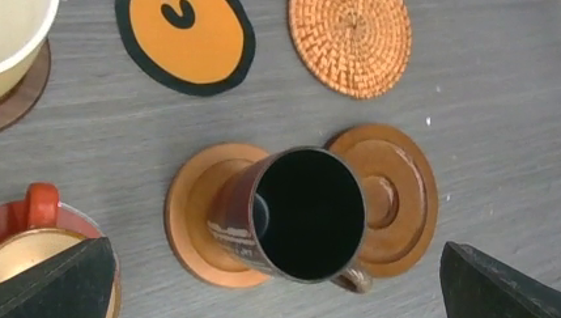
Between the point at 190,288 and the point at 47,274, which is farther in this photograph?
the point at 190,288

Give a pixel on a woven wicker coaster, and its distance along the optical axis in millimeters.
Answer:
[349, 25], 409 millimeters

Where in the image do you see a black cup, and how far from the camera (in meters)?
(298, 216), 0.326 meters

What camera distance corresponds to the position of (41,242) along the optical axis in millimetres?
246

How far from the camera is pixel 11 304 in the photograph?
3.68 inches

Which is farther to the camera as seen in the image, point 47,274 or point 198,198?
point 198,198

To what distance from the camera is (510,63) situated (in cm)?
49.9

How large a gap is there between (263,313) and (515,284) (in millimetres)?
271

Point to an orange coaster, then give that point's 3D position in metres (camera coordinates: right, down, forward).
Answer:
(192,219), at (-0.052, 0.036, 0.333)

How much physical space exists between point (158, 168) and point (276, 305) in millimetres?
116

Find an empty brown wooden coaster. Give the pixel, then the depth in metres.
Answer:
(398, 190), 0.408 metres

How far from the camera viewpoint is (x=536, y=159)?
19.79 inches

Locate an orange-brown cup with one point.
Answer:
(29, 254)

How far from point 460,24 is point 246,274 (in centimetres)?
28.2

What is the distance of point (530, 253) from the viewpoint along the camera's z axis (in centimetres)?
48.5

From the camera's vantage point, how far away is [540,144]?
1.665ft

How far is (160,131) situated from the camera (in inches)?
13.29

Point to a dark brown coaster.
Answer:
(11, 104)

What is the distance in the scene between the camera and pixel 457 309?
131 millimetres

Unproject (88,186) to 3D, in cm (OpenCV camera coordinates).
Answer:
(-10.7, 1.6, 31.4)

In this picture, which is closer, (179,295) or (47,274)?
(47,274)

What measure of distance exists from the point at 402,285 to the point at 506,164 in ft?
0.506

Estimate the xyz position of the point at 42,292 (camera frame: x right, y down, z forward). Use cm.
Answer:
(-4.4, 2.5, 10.4)
